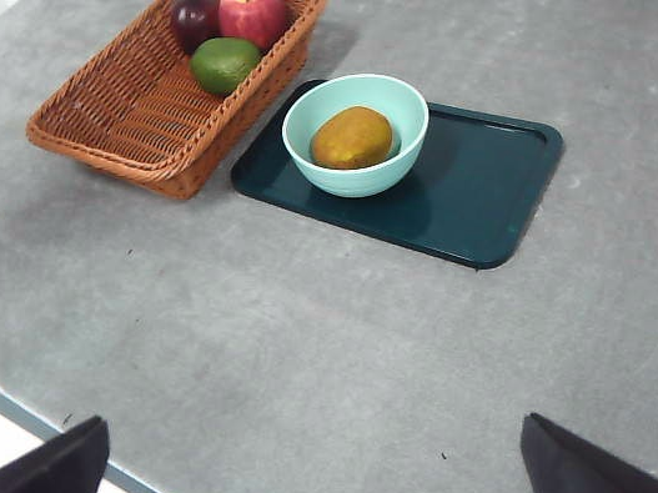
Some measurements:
[request] Would you mind estimating how wide the pale teal bowl is?
[reply] Around 4.6 in.
[request] Looking at this photo, what's the depth of the orange-brown fruit?
[reply] Around 18.2 in.
[request] Give me the range from the camera to the pale teal bowl.
[reply] Around 17.5 in.
